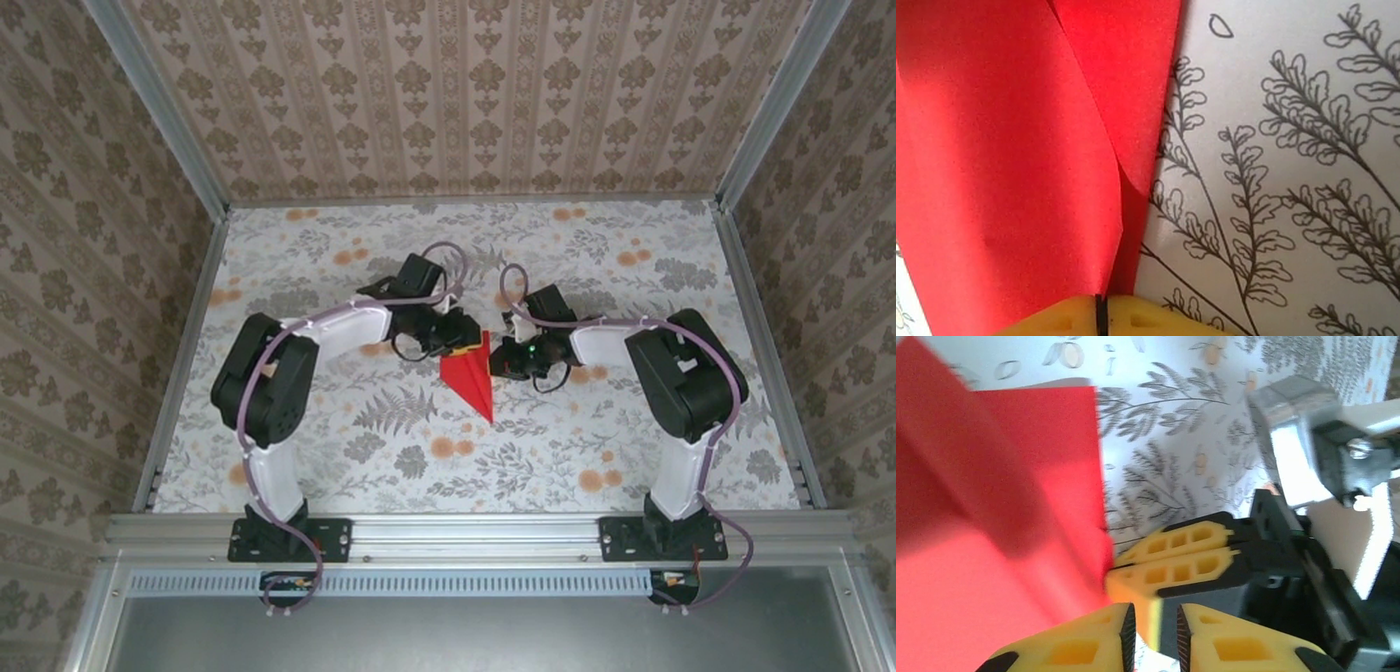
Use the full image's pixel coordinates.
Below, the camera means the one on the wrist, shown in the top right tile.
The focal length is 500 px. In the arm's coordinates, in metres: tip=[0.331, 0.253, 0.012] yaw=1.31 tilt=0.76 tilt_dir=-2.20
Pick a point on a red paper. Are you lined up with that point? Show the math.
Red paper: at (1030, 79)
Where the gripper would land, going straight down: (1111, 314)
Offset right in the picture ≈ -0.015 m
Offset up in the picture ≈ 0.045 m
Picture right, in the arm's axes = (cos(yaw), sin(yaw)) = (cos(1.31), sin(1.31)) = (0.258, 0.966)
Picture up, in the arm's axes = (-sin(yaw), cos(yaw)) = (-0.966, 0.258)
Move = offset right · picture right + offset up · picture up = -0.015 · (0.258, 0.966) + 0.045 · (-0.966, 0.258) = (-0.047, -0.003) m
Goal = tip + move = (0.331, 0.253) + (-0.047, -0.003) = (0.284, 0.250) m
Length of the move = √((-0.047)² + (-0.003)²) = 0.047 m
Lined up (within 0.02 m)? 0.047 ≥ 0.02, so no
